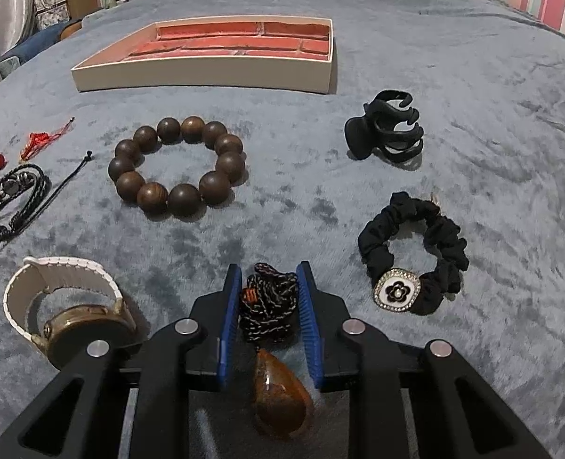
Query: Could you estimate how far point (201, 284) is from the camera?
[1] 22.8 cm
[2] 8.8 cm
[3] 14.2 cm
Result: [3] 14.2 cm
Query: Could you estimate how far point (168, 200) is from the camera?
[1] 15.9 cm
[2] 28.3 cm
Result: [1] 15.9 cm
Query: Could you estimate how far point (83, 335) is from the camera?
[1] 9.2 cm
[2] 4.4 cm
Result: [1] 9.2 cm
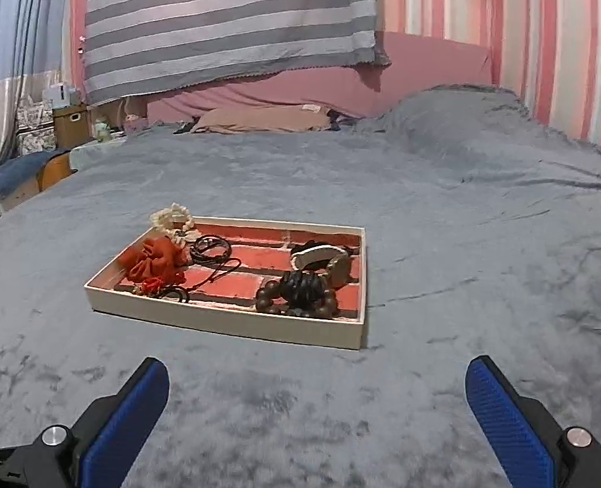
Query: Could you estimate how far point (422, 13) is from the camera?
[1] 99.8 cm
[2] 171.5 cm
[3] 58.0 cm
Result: [2] 171.5 cm
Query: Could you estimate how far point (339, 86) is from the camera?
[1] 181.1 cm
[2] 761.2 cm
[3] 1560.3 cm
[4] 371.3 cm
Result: [1] 181.1 cm
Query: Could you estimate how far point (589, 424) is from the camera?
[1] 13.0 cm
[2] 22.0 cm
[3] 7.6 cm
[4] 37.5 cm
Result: [2] 22.0 cm
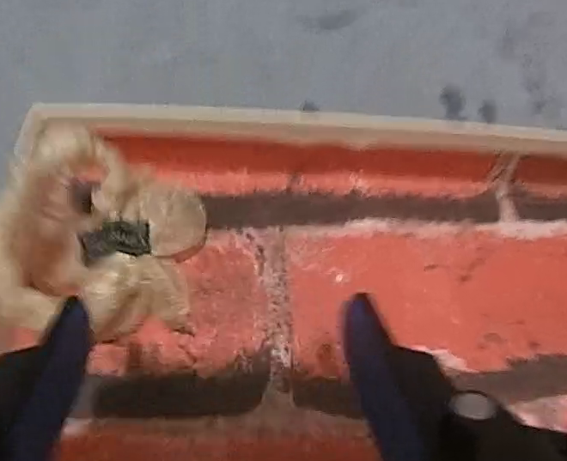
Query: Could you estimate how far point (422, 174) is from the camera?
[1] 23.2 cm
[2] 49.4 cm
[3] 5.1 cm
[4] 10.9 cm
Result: [1] 23.2 cm
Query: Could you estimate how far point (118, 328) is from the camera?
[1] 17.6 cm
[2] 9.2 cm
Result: [1] 17.6 cm
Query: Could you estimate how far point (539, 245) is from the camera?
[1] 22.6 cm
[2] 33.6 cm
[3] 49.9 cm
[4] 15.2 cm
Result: [1] 22.6 cm
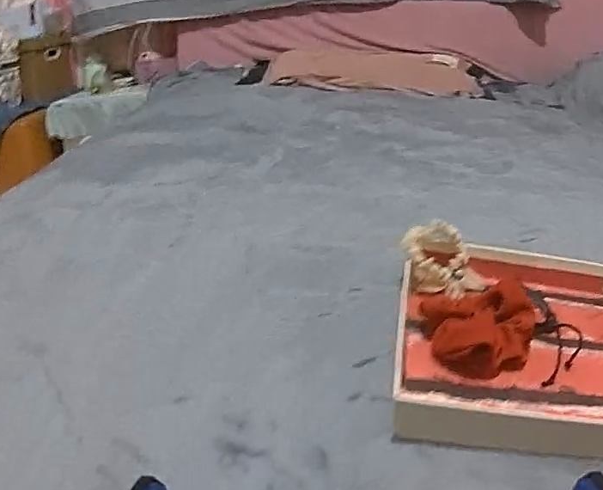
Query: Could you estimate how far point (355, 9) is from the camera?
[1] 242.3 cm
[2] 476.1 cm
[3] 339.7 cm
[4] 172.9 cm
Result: [4] 172.9 cm
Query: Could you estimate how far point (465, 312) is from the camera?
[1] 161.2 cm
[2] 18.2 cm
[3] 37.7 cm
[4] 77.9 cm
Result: [3] 37.7 cm
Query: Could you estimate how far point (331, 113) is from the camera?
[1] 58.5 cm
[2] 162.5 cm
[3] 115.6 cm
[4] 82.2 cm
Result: [3] 115.6 cm
